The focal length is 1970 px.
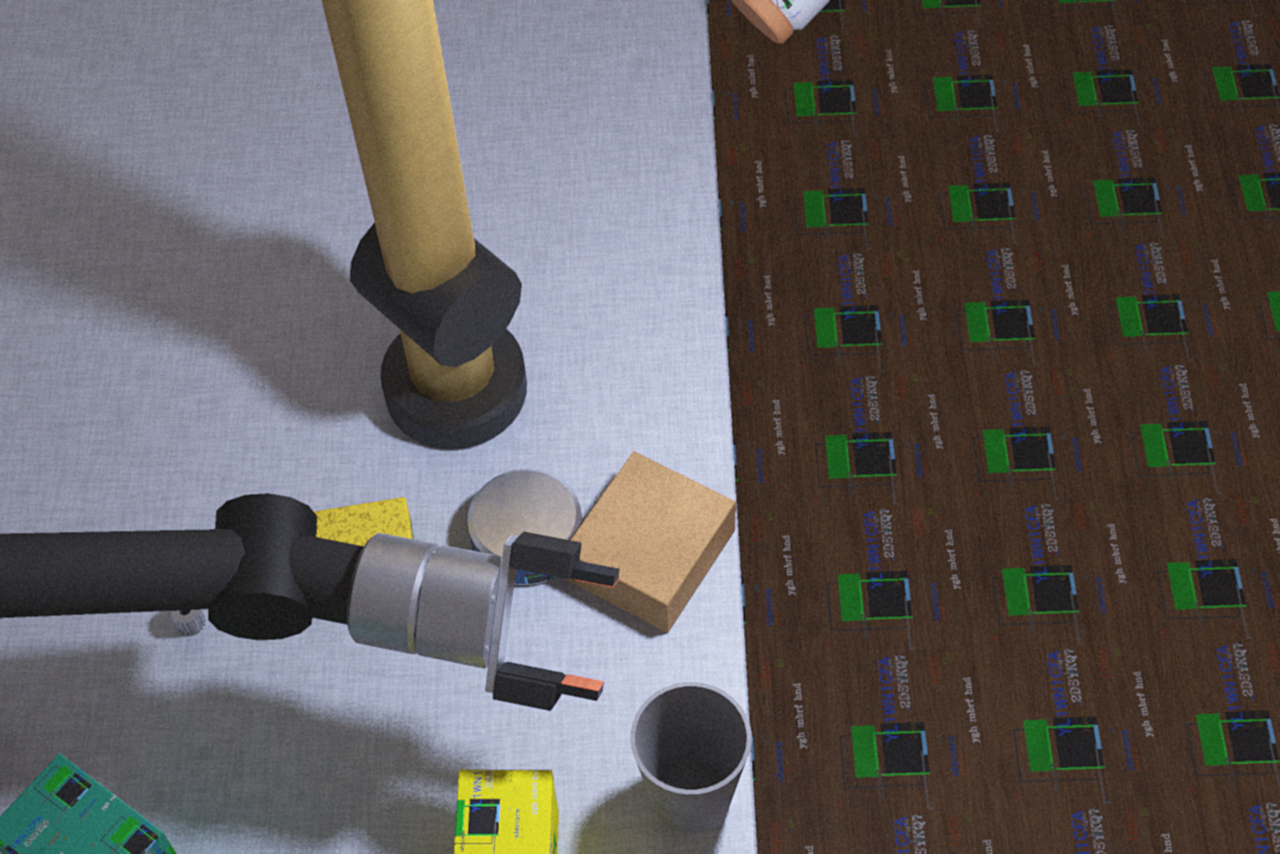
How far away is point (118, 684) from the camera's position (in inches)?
56.43

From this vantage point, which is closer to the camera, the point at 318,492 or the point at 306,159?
the point at 318,492

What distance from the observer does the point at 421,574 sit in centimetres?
125.1

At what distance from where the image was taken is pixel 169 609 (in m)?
1.254

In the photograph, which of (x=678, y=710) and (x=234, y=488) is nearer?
(x=678, y=710)

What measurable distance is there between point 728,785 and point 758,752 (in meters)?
0.980

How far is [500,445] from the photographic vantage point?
153.5cm

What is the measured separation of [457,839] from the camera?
4.207 ft

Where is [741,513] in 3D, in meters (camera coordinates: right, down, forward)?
(0.125, 0.106, 2.417)

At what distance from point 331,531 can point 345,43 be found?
1.357 feet

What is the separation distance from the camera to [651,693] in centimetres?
141.8

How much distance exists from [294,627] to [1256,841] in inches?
51.49

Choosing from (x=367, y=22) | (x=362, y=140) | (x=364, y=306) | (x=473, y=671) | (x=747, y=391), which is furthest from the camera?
(x=747, y=391)

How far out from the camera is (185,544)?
1249 mm

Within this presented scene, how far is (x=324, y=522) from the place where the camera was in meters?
1.465

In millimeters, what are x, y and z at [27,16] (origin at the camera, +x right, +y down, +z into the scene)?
(-560, -375, 1798)

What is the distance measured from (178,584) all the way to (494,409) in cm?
34.4
